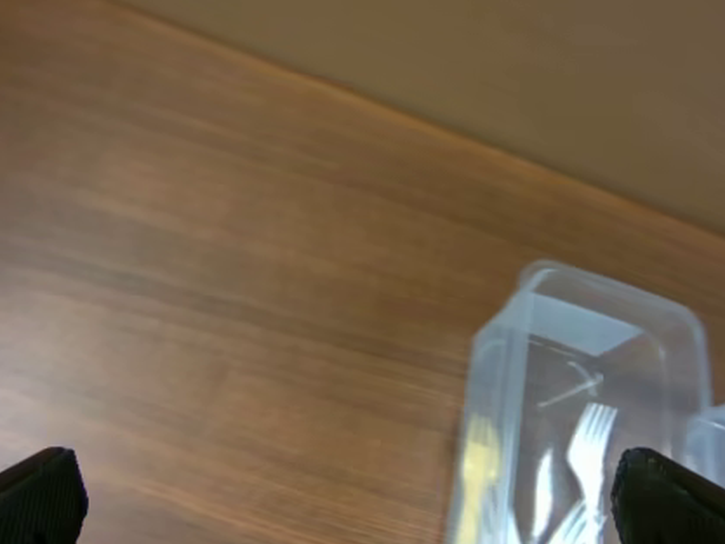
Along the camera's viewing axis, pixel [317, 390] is 15.7 in out.
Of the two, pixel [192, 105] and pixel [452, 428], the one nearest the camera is pixel [452, 428].
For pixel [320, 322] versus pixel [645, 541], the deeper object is pixel [320, 322].
